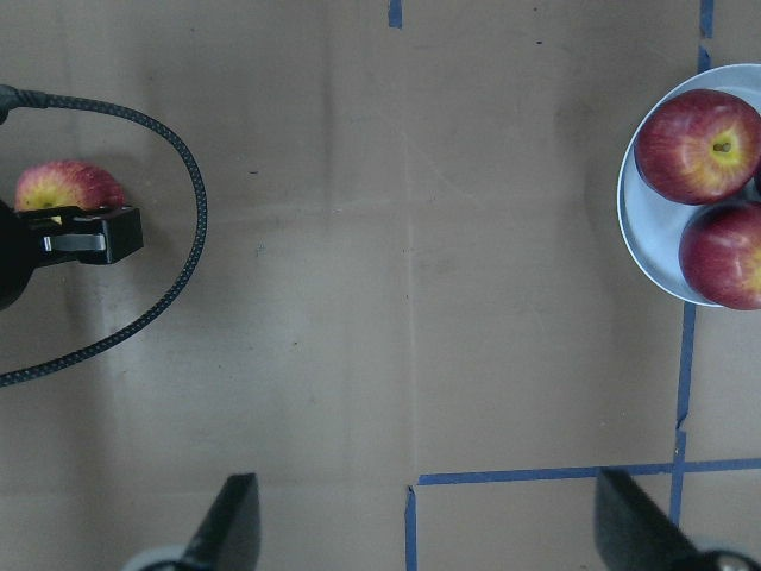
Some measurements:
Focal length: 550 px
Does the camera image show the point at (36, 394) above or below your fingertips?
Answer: above
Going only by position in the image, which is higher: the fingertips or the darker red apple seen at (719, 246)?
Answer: the darker red apple seen at (719, 246)
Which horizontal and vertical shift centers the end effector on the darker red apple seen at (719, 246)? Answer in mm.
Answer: right 227 millimeters and up 62 millimeters
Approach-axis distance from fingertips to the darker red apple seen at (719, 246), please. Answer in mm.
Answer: about 243 millimeters
